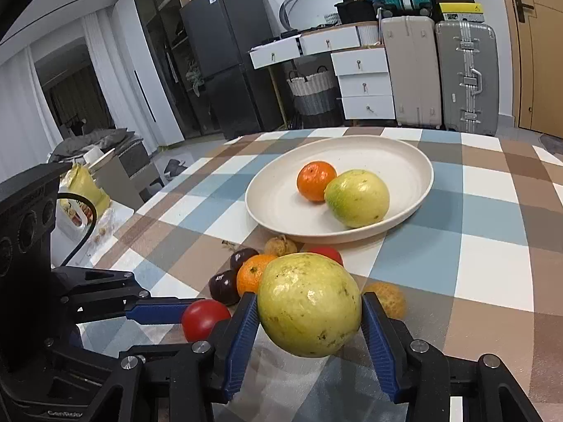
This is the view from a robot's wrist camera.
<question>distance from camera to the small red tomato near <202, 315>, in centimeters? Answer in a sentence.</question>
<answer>The small red tomato near <202, 315> is at a depth of 14.7 centimeters.</answer>
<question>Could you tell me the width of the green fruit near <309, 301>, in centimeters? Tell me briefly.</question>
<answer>For the green fruit near <309, 301>, the width is 4.8 centimeters.</answer>
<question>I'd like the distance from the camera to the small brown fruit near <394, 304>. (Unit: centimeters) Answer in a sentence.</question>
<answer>From where the picture was taken, the small brown fruit near <394, 304> is about 14.8 centimeters away.</answer>
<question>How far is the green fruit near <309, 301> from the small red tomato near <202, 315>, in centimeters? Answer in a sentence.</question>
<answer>The straight-line distance between the green fruit near <309, 301> and the small red tomato near <202, 315> is 8.4 centimeters.</answer>
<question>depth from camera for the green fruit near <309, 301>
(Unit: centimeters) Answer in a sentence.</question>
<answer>The distance between the lens and the green fruit near <309, 301> is 10.5 centimeters.</answer>
